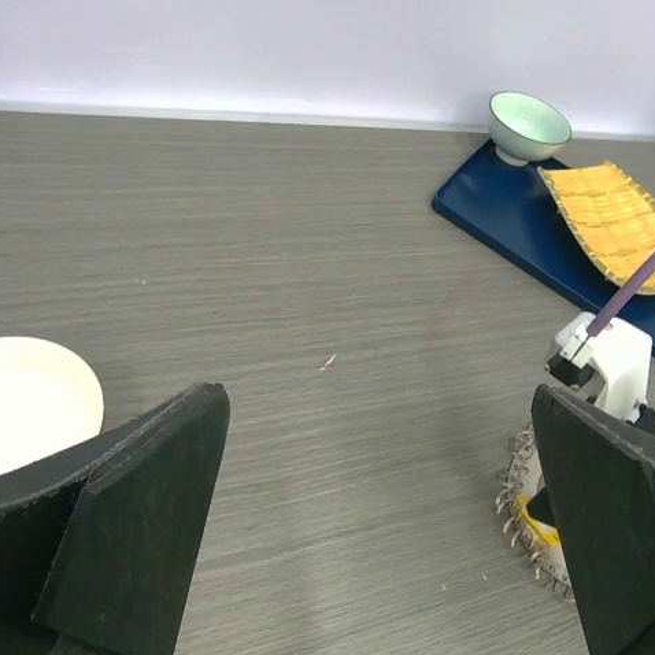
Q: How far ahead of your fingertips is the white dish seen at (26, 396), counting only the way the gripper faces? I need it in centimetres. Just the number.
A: 10.7
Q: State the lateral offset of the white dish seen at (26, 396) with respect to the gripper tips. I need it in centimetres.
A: left: 23.1
